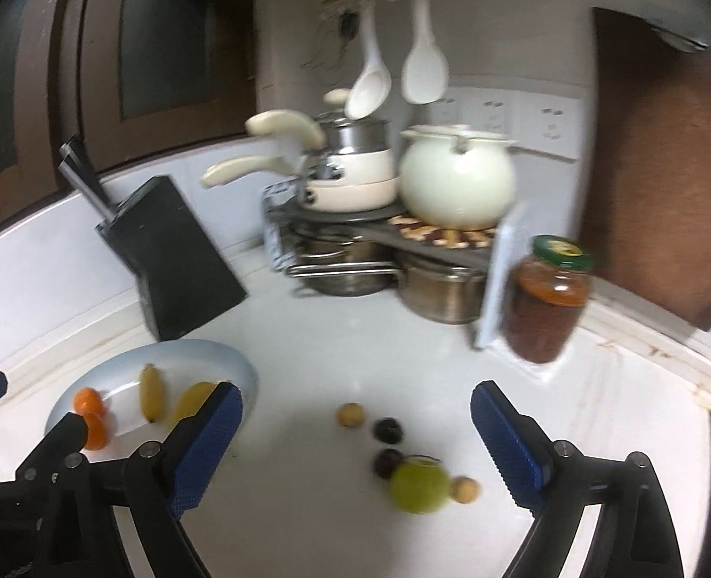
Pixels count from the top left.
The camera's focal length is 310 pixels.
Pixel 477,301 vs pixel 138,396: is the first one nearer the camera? nope
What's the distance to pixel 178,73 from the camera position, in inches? 15.5
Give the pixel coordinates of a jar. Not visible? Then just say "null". 546,300
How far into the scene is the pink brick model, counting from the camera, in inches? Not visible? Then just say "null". null
